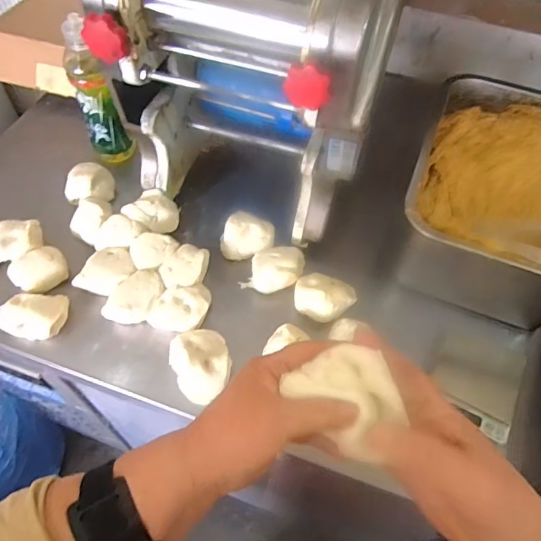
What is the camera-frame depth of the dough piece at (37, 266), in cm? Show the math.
Edges: (14, 285), (64, 255)
Actual span across the line of sight: about 8.0 cm
Apparent span = sqrt((64 - 14)^2 + (285 - 255)^2) = 58 px
Focal length: about 450 px
Distance from the camera = focal length * actual span / apparent span = 450 * 8.0 / 58 = 62.1 cm
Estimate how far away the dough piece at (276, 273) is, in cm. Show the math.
Edges: (239, 283), (304, 258)
Actual span across the line of sight: about 10.0 cm
Apparent span = sqrt((304 - 239)^2 + (283 - 258)^2) = 70 px
Distance from the camera = focal length * actual span / apparent span = 450 * 10.0 / 70 = 64.3 cm
